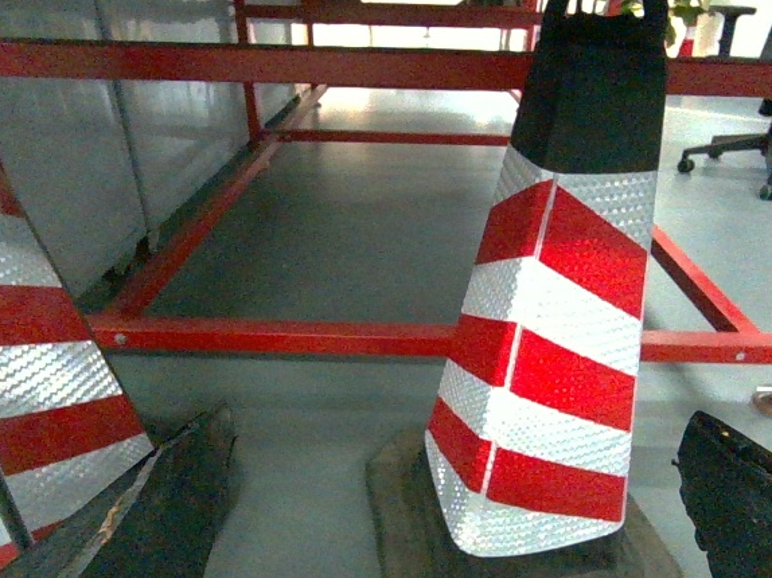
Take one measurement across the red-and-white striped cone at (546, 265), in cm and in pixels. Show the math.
True size ~ 16.2 cm
Endpoints: (476, 259), (645, 275)
Size in the image = sqrt((645 - 476)**2 + (275 - 259)**2) = 170 px
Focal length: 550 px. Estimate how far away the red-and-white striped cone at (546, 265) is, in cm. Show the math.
Distance from the camera = focal length * true size / size in the image = 550 * 16.2 / 170 = 52.4 cm
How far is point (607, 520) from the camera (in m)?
0.61
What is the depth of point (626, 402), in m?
0.55
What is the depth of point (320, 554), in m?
0.70
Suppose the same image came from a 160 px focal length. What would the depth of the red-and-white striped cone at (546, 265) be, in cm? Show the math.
Distance from the camera = focal length * true size / size in the image = 160 * 16.2 / 170 = 15.2 cm
